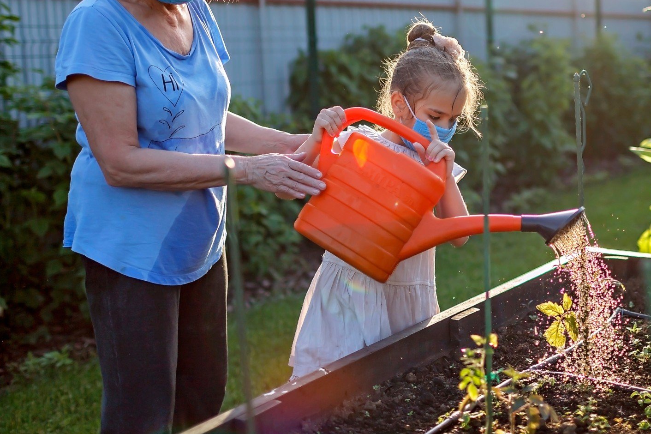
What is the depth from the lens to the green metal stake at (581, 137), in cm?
175.8
